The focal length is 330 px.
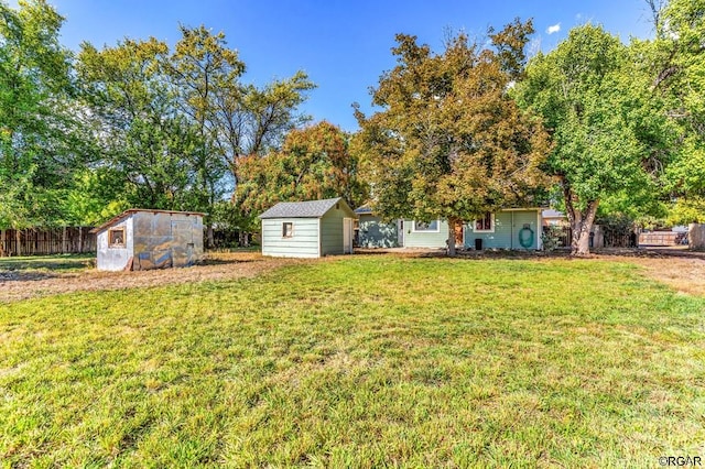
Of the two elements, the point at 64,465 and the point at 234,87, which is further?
the point at 234,87

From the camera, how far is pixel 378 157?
1317cm

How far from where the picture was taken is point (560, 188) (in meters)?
14.4

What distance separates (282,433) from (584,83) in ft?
54.7

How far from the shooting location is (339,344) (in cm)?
386

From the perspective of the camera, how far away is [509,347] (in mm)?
3719

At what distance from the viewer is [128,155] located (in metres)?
17.6

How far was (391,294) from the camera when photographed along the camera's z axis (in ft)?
21.9

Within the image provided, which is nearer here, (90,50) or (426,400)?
(426,400)

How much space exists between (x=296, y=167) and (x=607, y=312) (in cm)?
1963

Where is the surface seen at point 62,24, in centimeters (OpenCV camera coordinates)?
(-1333, -964, 1498)

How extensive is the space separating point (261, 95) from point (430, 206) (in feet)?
56.0

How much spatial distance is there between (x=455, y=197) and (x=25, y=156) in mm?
15329

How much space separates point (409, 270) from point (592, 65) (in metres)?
11.7

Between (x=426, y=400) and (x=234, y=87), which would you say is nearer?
(x=426, y=400)

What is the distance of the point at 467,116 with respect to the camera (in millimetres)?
11852

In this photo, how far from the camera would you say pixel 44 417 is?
2.36m

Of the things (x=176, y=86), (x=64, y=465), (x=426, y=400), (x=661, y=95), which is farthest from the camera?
(x=176, y=86)

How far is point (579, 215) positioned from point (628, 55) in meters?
6.79

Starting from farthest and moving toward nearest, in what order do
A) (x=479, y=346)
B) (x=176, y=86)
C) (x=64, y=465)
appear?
(x=176, y=86) → (x=479, y=346) → (x=64, y=465)

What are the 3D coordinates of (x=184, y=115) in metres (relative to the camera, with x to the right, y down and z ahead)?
(-10.46, -7.44, 20.31)

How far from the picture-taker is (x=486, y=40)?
13.2 meters

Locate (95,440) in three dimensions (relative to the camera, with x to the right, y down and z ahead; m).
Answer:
(-1.67, 1.34, 2.12)
